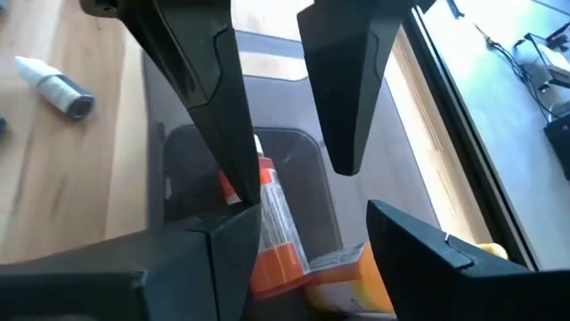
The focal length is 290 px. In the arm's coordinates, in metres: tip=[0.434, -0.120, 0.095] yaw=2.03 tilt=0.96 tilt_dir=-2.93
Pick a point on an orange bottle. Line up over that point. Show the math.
Orange bottle: at (280, 275)
Going straight down, the gripper lands at: (275, 247)
Gap right in the picture ~ 0.004 m
Gap up in the picture ~ -0.013 m
Picture right, in the arm's axes = (cos(yaw), sin(yaw)) = (cos(2.03), sin(2.03)) = (-0.443, 0.896)
Picture up, in the arm's axes = (-sin(yaw), cos(yaw)) = (-0.896, -0.443)
Move = gap right * picture right + gap up * picture up = 0.004 * (-0.443, 0.896) + (-0.013) * (-0.896, -0.443) = (0.010, 0.009) m
Goal = tip + move = (0.434, -0.120) + (0.010, 0.009) = (0.444, -0.111) m
Distance to move = sqrt(0.010**2 + 0.009**2) = 0.013 m
Lined up to begin with (within 0.02 m)? 0.013 < 0.02, so yes
